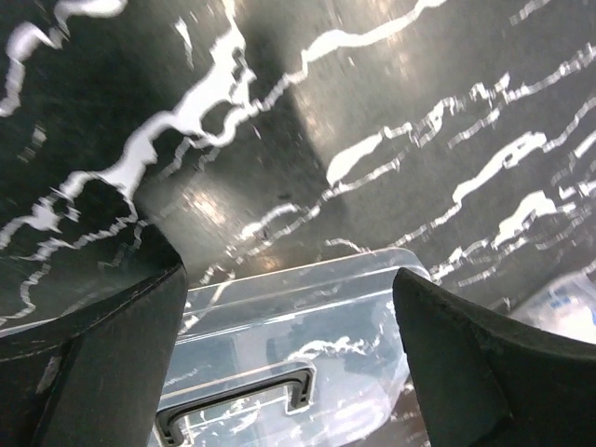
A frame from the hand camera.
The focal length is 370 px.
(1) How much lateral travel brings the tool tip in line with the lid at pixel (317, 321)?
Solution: Roughly 1.6cm right.
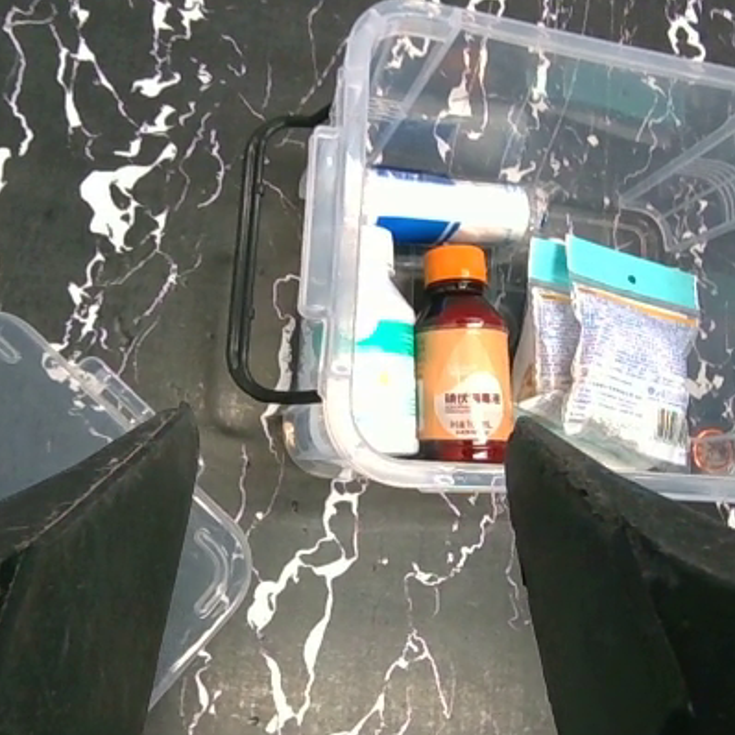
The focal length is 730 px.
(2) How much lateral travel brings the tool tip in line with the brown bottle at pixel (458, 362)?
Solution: Roughly 4.5cm right.
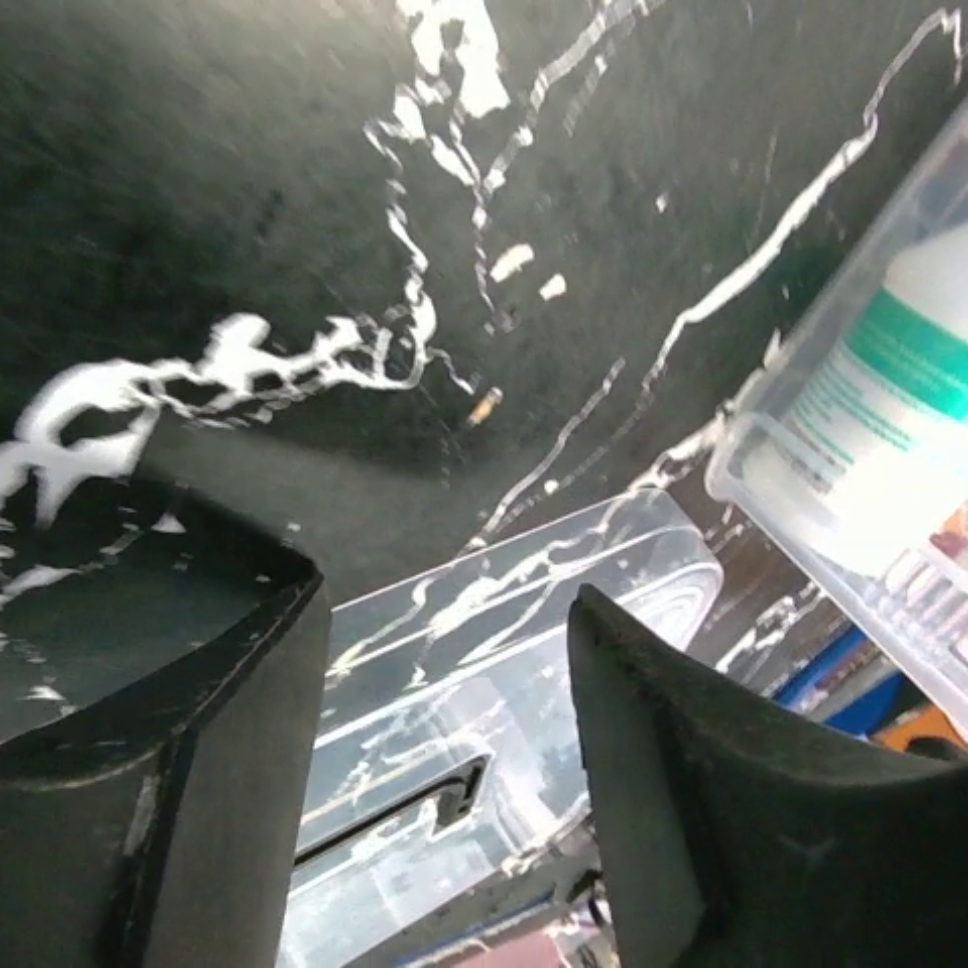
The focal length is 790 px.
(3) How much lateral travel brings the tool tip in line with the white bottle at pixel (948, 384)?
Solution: Roughly 10.2cm right.
